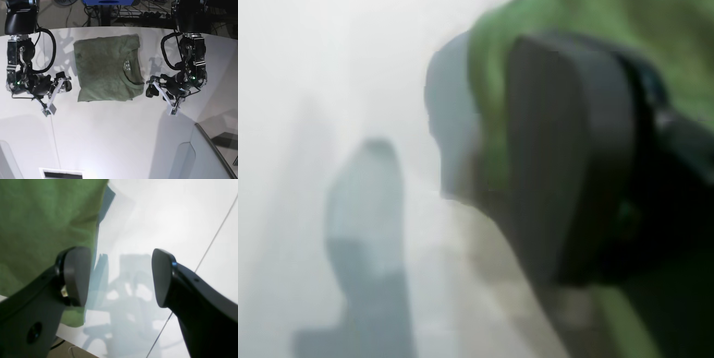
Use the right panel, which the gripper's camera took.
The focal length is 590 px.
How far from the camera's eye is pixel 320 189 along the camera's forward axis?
0.590ft

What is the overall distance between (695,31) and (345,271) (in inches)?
4.66

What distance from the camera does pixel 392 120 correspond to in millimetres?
185

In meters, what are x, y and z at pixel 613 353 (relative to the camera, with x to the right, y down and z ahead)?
(0.043, 0.056, 0.215)

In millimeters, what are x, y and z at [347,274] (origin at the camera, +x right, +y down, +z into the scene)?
(-40, 29, 185)

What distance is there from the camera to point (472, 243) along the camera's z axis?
0.196 metres

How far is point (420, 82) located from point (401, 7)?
0.025 m

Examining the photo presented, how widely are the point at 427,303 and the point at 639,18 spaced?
0.344ft

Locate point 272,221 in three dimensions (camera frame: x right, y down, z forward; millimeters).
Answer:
(-62, 13, 176)

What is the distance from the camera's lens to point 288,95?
0.174 metres

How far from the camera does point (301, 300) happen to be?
18.1 cm

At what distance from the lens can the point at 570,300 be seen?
208mm

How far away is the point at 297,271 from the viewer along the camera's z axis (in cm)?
18.0

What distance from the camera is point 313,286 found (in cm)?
18.2

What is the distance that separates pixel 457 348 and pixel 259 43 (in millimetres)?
114

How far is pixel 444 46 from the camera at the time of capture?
0.188 metres
